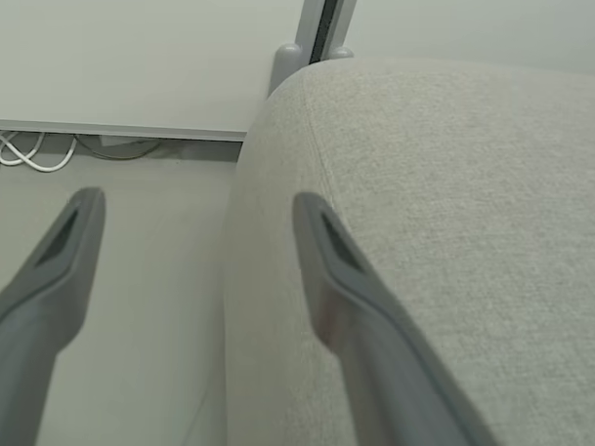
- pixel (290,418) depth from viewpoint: 24.7cm
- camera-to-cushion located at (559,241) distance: 27.1cm
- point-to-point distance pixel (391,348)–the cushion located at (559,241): 23.1cm
